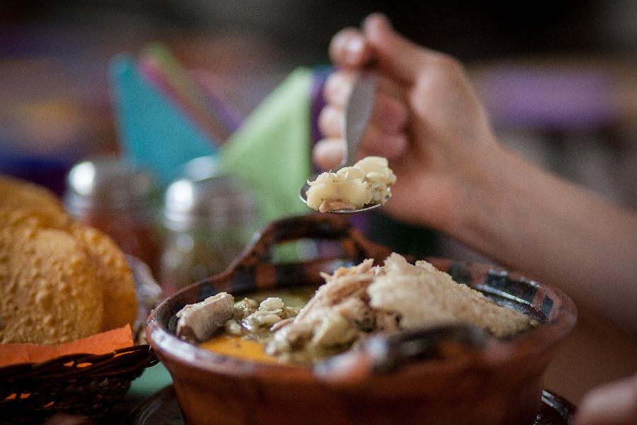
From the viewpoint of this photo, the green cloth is 61.8 centimetres away.
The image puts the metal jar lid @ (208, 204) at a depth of 57.1 centimetres.
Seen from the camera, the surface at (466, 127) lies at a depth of 55.4 centimetres.
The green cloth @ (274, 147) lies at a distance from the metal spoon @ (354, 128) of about 14.1 centimetres.
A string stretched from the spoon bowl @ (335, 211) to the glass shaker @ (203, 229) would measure 18.2 centimetres.
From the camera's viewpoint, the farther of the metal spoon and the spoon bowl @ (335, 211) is the metal spoon.
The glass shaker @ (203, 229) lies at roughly 57.2 centimetres from the camera.
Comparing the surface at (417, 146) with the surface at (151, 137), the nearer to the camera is the surface at (417, 146).
